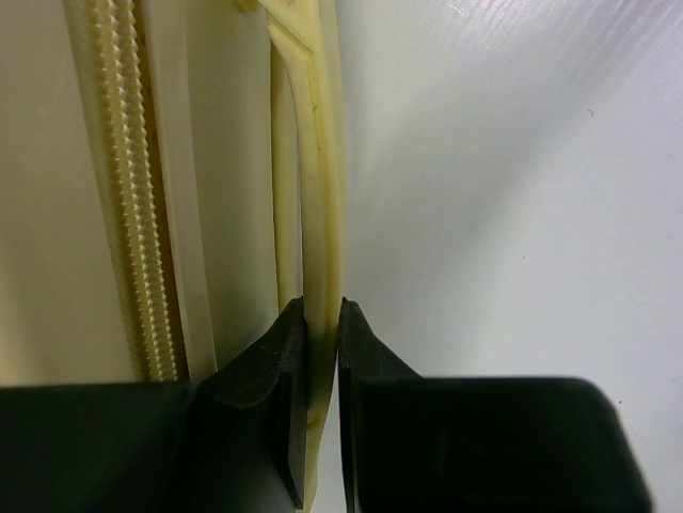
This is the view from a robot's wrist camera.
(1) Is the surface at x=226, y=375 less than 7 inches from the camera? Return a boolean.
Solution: true
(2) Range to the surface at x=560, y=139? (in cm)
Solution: about 14.8 centimeters
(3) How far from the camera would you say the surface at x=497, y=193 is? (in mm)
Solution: about 162 millimeters
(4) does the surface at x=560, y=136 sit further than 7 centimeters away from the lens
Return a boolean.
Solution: true
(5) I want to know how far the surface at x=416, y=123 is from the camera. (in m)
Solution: about 0.160 meters
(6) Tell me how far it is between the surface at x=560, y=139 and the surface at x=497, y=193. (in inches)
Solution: about 1.1 inches
